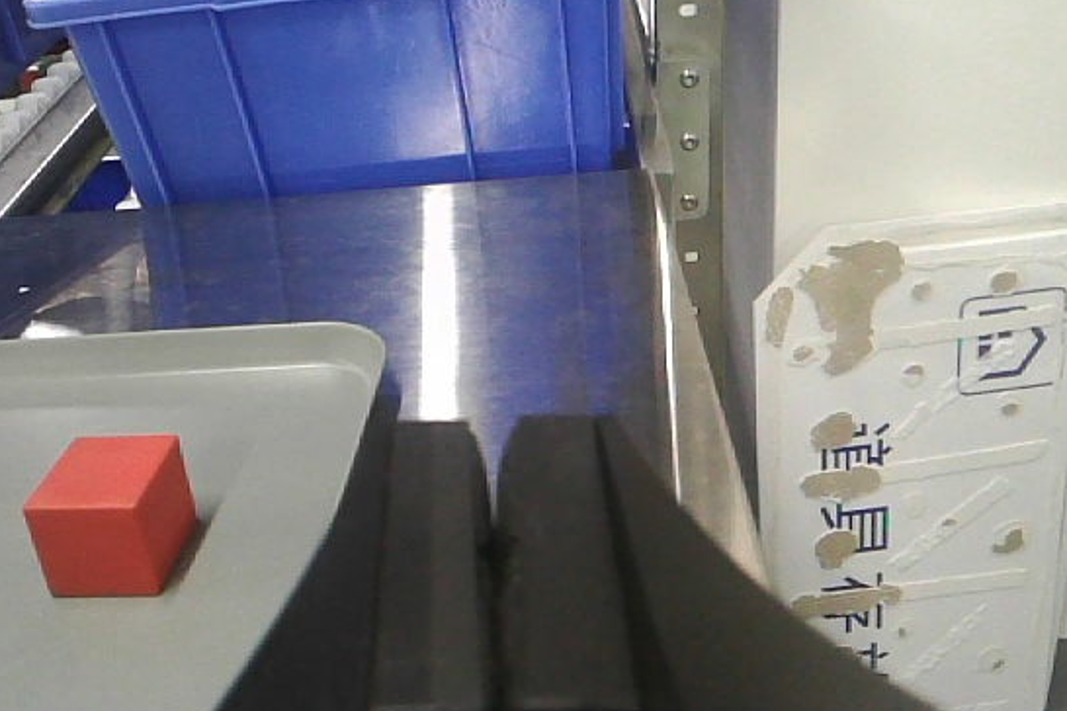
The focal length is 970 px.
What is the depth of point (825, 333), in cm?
86.8
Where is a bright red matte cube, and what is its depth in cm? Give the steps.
Location: (108, 514)
Edges: (106, 436), (114, 596)
Apparent span = sqrt((114 - 106)^2 + (596 - 436)^2) = 160 px
Actual span ≈ 5.2 cm
Depth = focal length * actual span / apparent span = 970 * 5.2 / 160 = 31.5 cm
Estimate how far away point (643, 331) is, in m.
0.426
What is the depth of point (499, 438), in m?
0.369
